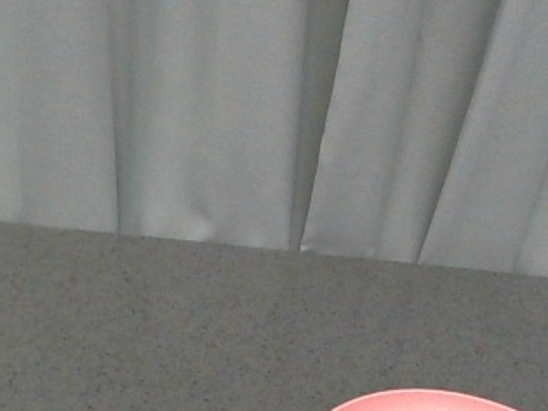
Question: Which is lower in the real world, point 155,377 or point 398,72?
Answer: point 155,377

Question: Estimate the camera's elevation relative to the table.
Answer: 0.356 meters

